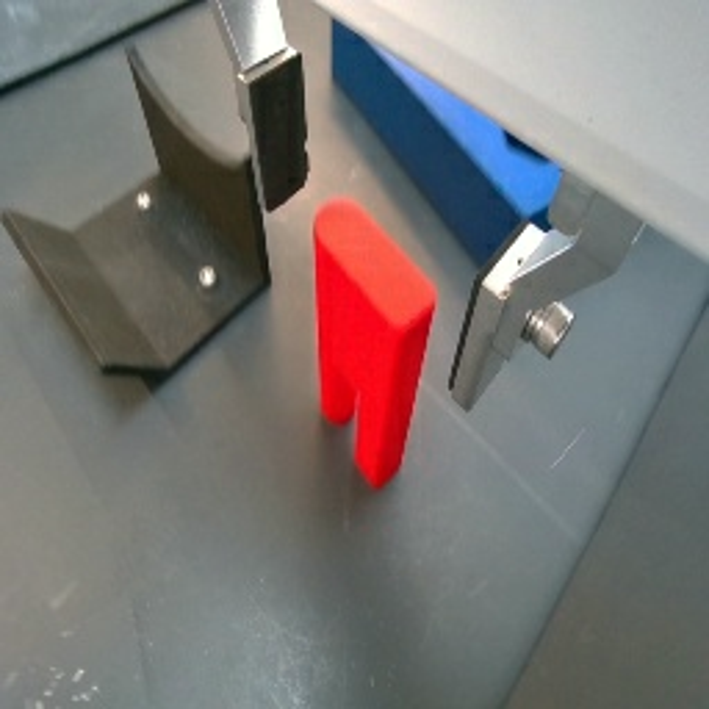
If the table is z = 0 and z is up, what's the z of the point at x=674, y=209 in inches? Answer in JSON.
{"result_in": 7}

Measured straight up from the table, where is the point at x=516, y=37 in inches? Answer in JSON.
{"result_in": 7}

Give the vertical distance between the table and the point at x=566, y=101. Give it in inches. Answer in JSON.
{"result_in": 7}

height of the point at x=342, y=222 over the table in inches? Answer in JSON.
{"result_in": 4}

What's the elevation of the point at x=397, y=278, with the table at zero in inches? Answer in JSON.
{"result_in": 4}

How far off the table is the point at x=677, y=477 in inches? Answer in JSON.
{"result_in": 1}

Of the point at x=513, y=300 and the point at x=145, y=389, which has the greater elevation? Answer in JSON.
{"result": "point at x=513, y=300"}

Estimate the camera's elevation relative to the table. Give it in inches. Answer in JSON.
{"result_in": 8}

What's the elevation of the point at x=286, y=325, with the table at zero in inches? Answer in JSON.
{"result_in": 0}

